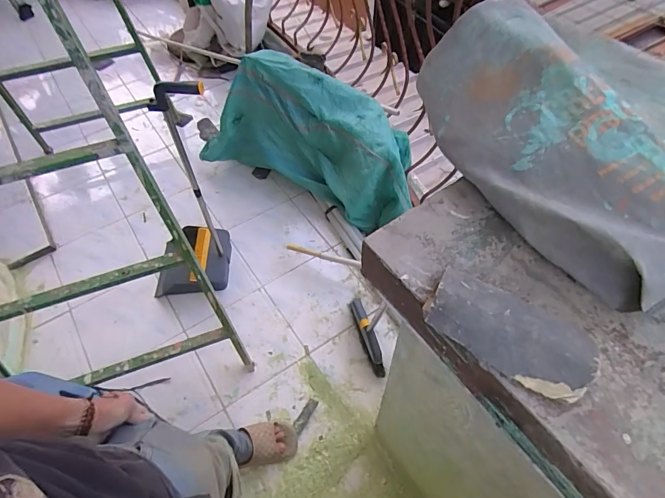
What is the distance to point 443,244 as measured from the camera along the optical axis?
1.488 ft

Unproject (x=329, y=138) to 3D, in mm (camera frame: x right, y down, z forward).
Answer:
(-12, -409, 1527)

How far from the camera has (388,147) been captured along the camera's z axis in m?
1.42

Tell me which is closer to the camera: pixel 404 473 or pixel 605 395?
pixel 605 395

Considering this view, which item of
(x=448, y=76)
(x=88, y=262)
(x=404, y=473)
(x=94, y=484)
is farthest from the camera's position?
(x=88, y=262)

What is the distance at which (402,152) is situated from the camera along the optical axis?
1539 millimetres

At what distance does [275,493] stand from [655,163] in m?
1.10

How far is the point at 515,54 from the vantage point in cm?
47.3

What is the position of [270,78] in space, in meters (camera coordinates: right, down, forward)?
(-0.246, -0.669, 1.607)

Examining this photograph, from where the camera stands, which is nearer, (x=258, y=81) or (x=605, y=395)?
(x=605, y=395)

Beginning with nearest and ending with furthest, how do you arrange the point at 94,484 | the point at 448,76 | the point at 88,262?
the point at 94,484 → the point at 448,76 → the point at 88,262

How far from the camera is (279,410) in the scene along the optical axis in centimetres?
122.0

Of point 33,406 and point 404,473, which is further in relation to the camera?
point 404,473

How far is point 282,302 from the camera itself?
4.693 feet

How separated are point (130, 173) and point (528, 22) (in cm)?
199.7

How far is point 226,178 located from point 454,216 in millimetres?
1454

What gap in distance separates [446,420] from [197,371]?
872 millimetres

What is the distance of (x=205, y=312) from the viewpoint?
4.556 feet

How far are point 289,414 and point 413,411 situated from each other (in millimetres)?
525

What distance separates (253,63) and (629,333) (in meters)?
1.55

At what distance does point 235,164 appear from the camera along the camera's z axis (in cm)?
179.5

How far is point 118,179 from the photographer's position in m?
2.06

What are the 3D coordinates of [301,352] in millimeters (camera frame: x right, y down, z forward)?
(-101, 332, 1326)
